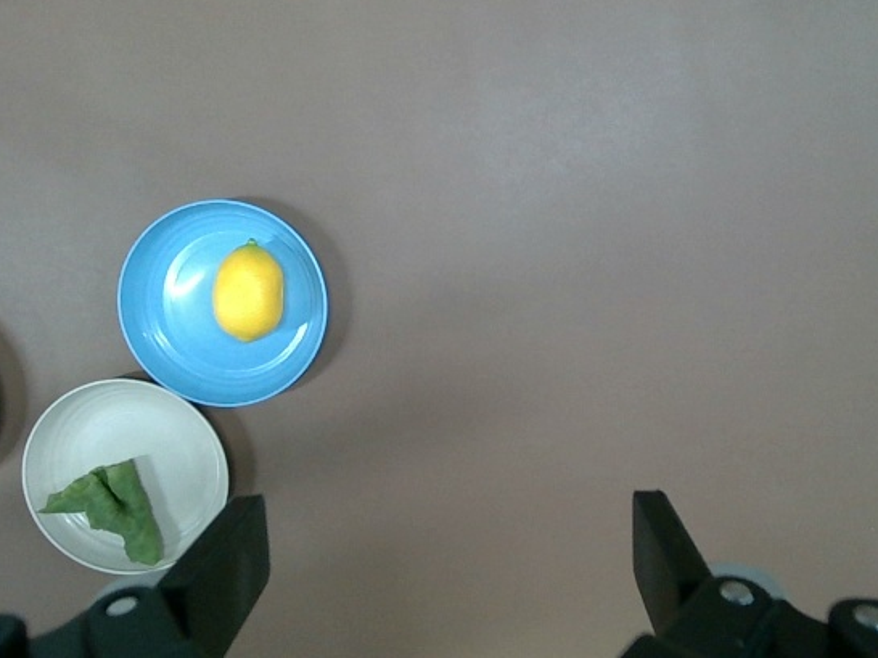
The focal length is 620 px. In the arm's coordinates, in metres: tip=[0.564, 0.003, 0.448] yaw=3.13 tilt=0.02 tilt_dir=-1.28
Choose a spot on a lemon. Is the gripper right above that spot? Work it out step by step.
Lemon: at (251, 280)
Going straight down, the gripper lands at: (480, 293)
Error right in the image ≈ -0.201 m
Error up in the image ≈ 0.020 m
Image right, in the arm's axes = (cos(yaw), sin(yaw)) = (cos(3.13), sin(3.13)) = (-1.000, 0.012)
Image up, in the arm's axes = (-sin(yaw), cos(yaw)) = (-0.012, -1.000)
Move = error right × image right + error up × image up = -0.201 × (-1.000, 0.012) + 0.020 × (-0.012, -1.000) = (0.201, -0.022) m
New position = tip + move = (0.564, 0.003) + (0.201, -0.022) = (0.765, -0.019) m
Distance to move = √(0.201² + (-0.022)²) = 0.202 m
Lined up (within 0.02 m)? 0.202 ≥ 0.02, so no
